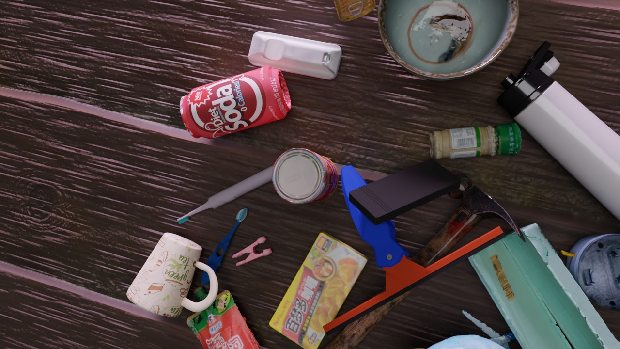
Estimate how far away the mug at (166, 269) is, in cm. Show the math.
Endpoints: (197, 244), (153, 313)
Real size ≈ 11.7 cm
Size in the image = sqrt((197 - 153)^2 + (313 - 244)^2) = 82 px
Focal length ≈ 440 px
Distance from the camera = focal length * real size / size in the image = 440 * 11.7 / 82 = 62.8 cm
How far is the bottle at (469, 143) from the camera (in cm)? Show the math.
Endpoints: (429, 144), (521, 137)
Real size ≈ 12.0 cm
Size in the image = sqrt((521 - 429)^2 + (144 - 137)^2) = 92 px
Distance from the camera = focal length * real size / size in the image = 440 * 12.0 / 92 = 57.4 cm
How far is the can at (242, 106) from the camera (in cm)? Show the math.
Endpoints: (181, 118), (288, 88)
Real size ≈ 15.5 cm
Size in the image = sqrt((288 - 181)^2 + (118 - 88)^2) = 111 px
Distance from the camera = focal length * real size / size in the image = 440 * 15.5 / 111 = 61.4 cm
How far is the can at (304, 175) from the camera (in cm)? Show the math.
Endpoints: (272, 175), (338, 175)
Real size ≈ 8.6 cm
Size in the image = 338 - 272 = 66 px
Distance from the camera = focal length * real size / size in the image = 440 * 8.6 / 66 = 57.3 cm
